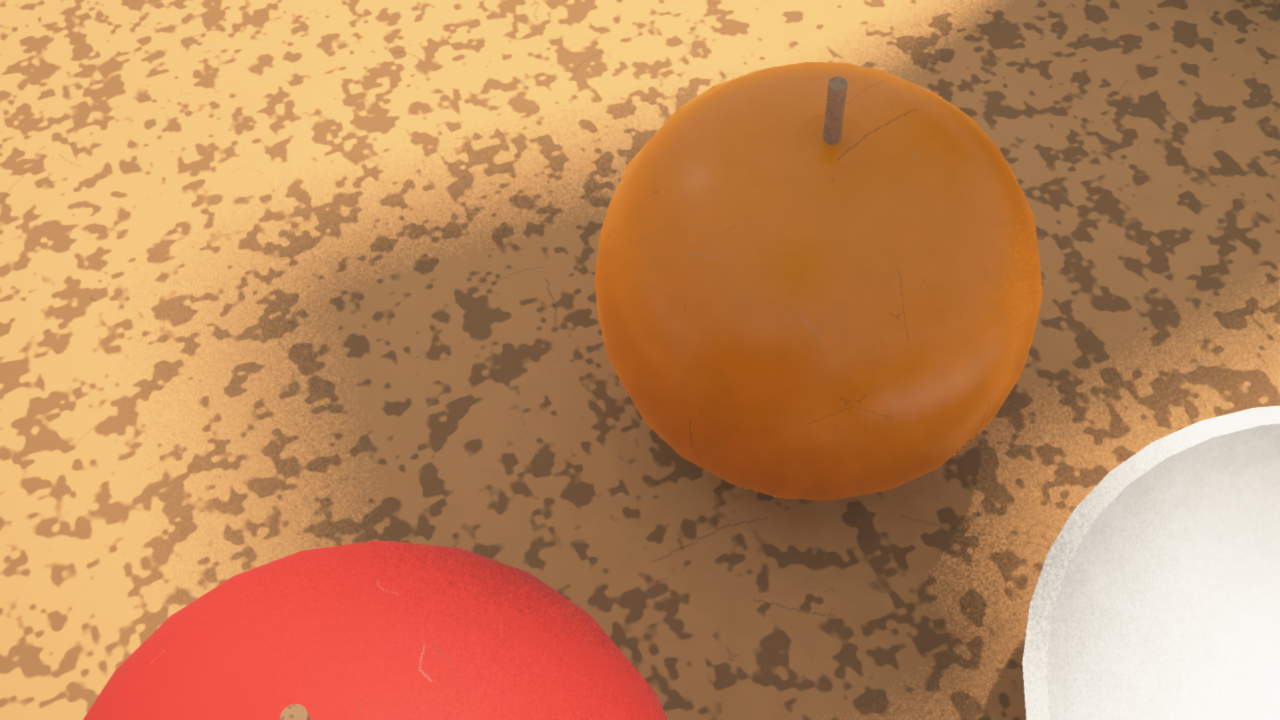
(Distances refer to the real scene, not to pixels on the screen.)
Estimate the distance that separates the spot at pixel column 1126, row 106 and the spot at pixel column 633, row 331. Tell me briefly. Estimated: 135 millimetres.
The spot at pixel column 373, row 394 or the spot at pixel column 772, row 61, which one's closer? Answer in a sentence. The spot at pixel column 373, row 394 is in front.
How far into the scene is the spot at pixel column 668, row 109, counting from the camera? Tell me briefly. Close to 289 millimetres.
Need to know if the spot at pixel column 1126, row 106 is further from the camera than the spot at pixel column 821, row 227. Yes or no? yes
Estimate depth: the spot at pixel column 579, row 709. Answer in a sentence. I'd say 151 millimetres.
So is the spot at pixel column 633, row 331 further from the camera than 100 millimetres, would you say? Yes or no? yes
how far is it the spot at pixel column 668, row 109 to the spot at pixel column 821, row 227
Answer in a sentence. It comes to 105 millimetres.
